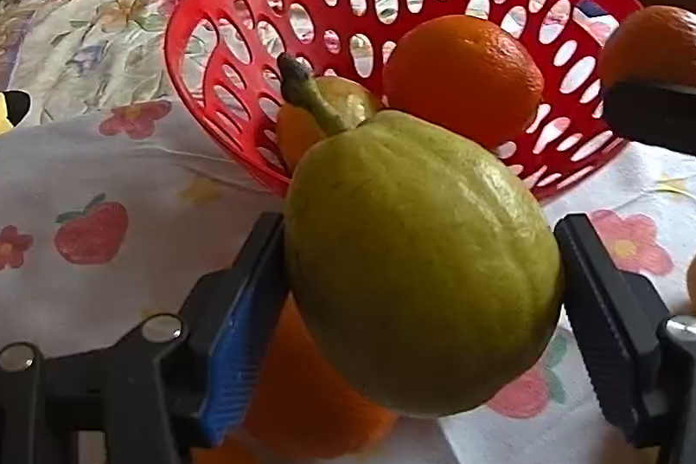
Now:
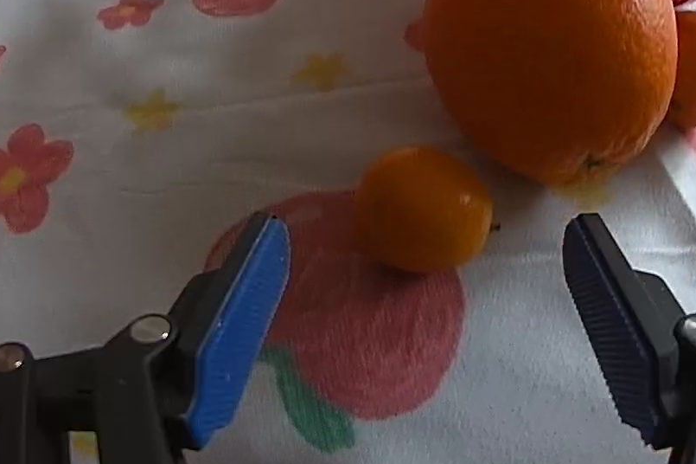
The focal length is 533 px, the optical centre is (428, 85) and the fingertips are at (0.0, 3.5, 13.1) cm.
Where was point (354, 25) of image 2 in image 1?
[184, 273]
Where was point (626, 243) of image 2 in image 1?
out of view
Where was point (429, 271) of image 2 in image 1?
out of view
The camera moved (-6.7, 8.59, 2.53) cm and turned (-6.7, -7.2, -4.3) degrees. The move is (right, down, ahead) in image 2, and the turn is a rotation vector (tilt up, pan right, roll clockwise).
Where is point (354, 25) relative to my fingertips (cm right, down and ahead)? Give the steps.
Same point in image 1: (184, 273)
Lens distortion: too large to triangulate
Estimated depth: about 23.4 cm
Right of the camera = (x - centre x) * depth / focal length = (354 - 428) * 23.4 / 533 = -3.2 cm
Down from the camera = (y - centre y) * depth / focal length = (25 - 85) * 23.4 / 533 = -2.6 cm
Offset = (right, down, depth) - fingertips = (-3.2, -2.6, 23.4) - (0.0, 3.5, 13.1) = (-3.2, -6.1, 10.3) cm
Would the fingertips close on that exact spot? no
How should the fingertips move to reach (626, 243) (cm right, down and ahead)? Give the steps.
Same point in image 1: out of view, so can't triangulate
Estimated depth: about 15.8 cm
Right of the camera: about 6.4 cm
Down from the camera: about 5.1 cm
Offset = (right, down, depth) - fingertips = (6.4, 5.1, 15.8) - (0.0, 3.5, 13.1) = (6.4, 1.6, 2.7) cm
Would the fingertips close on that exact spot? no
